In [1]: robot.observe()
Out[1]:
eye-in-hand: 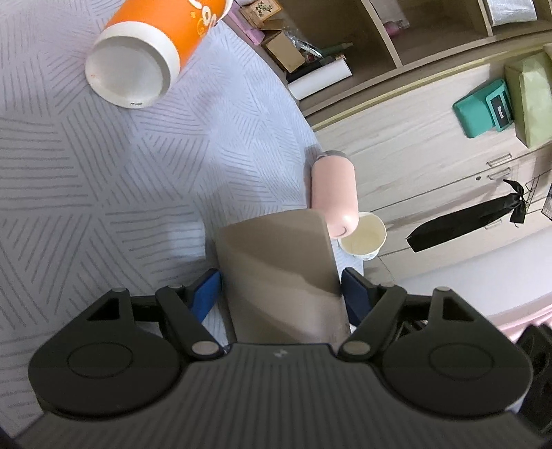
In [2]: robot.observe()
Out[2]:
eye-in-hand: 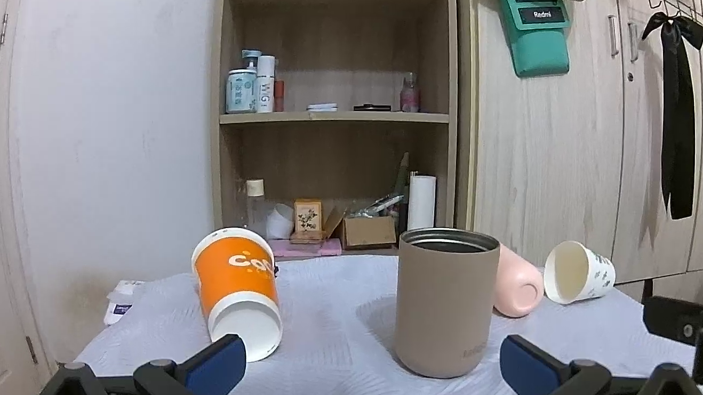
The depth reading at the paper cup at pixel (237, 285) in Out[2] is thirty-one centimetres.
